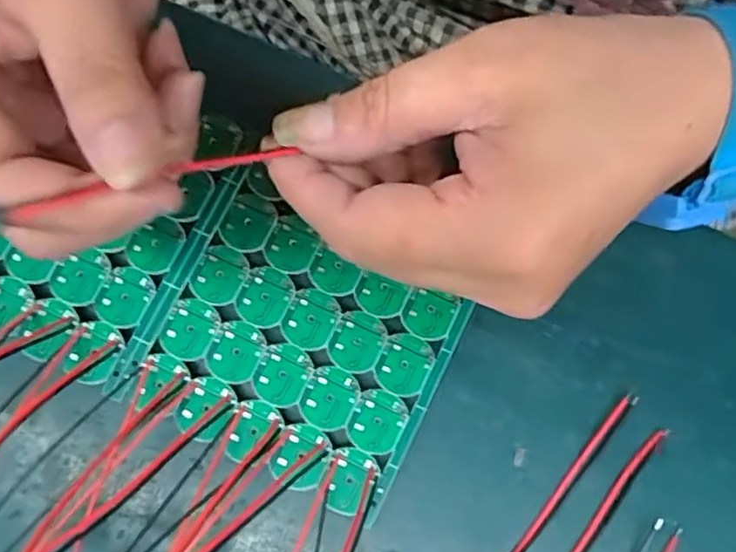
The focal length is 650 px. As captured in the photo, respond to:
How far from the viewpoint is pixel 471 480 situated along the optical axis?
0.232 metres

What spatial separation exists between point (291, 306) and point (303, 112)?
7.7 cm

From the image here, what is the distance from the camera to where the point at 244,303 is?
23.6 cm

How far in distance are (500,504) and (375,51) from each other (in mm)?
222

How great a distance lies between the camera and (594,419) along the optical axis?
0.771ft

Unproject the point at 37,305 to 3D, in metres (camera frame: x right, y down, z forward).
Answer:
(-0.117, 0.011, 0.234)

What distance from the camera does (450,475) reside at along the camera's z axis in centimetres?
23.3

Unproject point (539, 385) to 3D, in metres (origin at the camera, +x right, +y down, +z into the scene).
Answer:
(0.063, 0.041, 0.240)

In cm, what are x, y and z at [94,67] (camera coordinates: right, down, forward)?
(-6.4, -4.9, 15.6)

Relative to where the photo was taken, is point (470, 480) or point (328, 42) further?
point (328, 42)

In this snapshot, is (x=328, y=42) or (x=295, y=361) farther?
(x=328, y=42)

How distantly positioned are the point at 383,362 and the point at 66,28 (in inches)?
5.46

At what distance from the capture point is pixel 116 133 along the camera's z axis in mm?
155

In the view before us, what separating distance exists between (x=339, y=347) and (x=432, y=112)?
9.5cm

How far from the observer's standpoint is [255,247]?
0.241 metres

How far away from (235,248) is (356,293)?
0.155 ft

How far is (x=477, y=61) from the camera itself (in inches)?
6.58

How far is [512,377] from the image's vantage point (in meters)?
0.240

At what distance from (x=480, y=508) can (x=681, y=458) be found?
75 millimetres

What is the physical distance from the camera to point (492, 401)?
0.239 metres

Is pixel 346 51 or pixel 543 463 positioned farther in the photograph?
pixel 346 51
